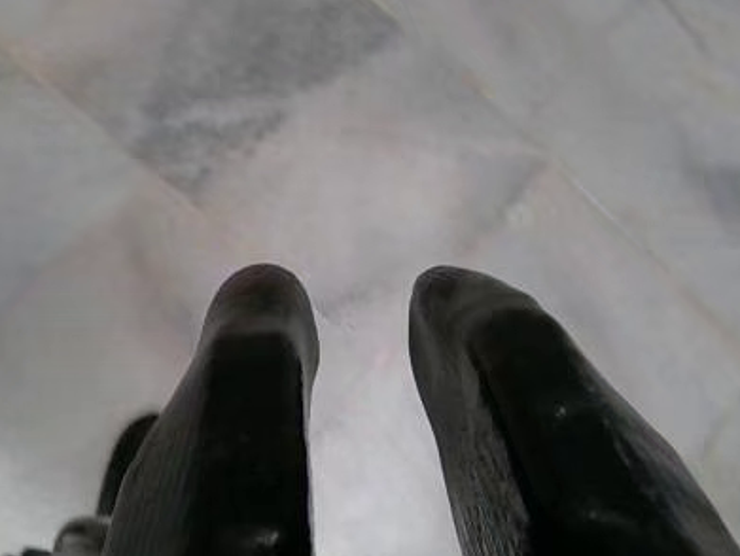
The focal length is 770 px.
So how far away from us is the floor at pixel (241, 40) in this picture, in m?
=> roughly 0.670 m
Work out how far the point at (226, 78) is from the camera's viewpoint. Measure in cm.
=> roughly 66.6 cm
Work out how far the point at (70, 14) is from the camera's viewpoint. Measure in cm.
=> roughly 64.2 cm
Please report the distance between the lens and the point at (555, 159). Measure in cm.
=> roughly 72.2 cm
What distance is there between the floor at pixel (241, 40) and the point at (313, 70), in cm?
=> roughly 7.0 cm
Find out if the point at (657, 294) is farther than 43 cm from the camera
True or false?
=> true
